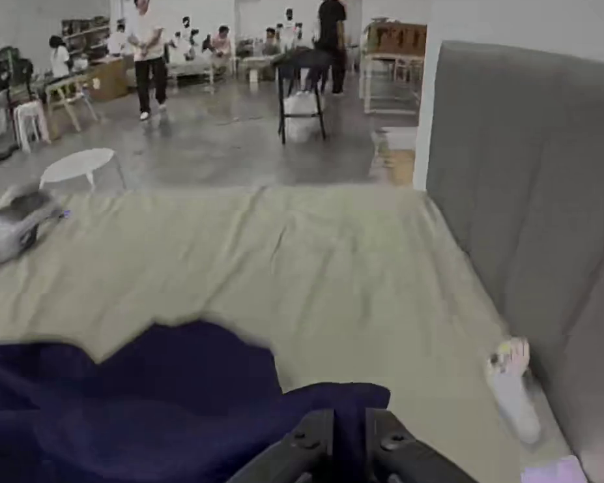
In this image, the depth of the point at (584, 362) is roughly 277 mm.
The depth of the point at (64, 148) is 3417 mm.
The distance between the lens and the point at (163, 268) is 626 mm.
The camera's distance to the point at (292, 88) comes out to 2930 mm.
